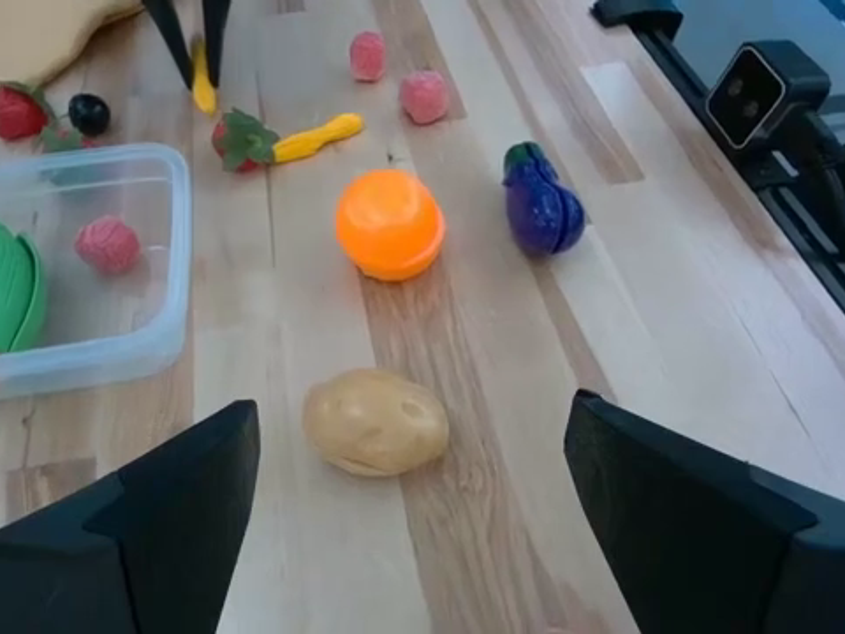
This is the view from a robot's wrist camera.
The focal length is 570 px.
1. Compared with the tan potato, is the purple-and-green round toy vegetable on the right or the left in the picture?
Right.
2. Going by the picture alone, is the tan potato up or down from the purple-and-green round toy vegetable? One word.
Down.
